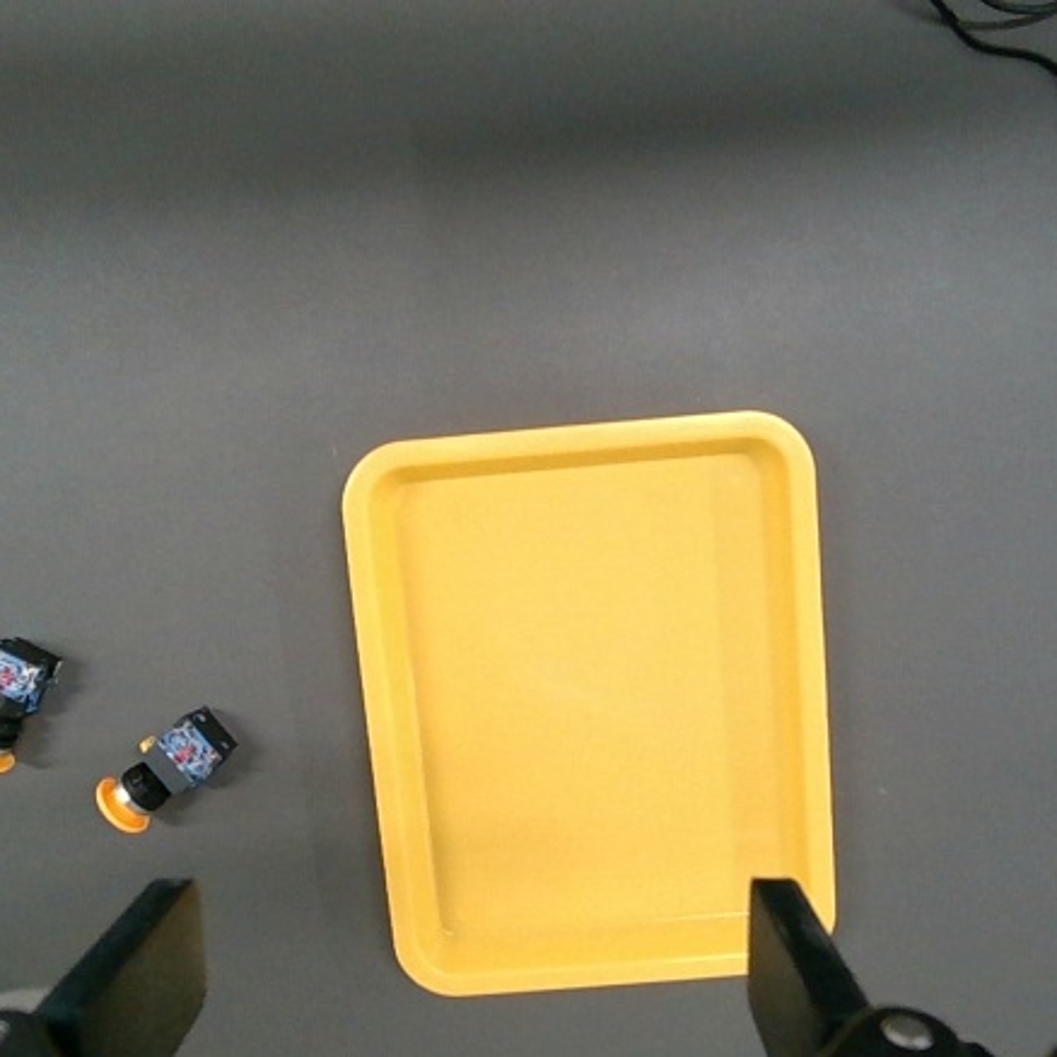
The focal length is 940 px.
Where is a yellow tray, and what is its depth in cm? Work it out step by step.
Position in the image: (590, 602)
Edge pixels: (573, 428), (619, 984)
Apparent size = √((619 − 573)² + (984 − 428)²) = 558 px
Actual size ≈ 33.4 cm
Depth = focal length × actual size ÷ apparent size = 940 × 33.4 ÷ 558 = 56.3 cm
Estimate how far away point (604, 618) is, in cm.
56.4
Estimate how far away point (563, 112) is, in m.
0.53
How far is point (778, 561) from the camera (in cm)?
55.0
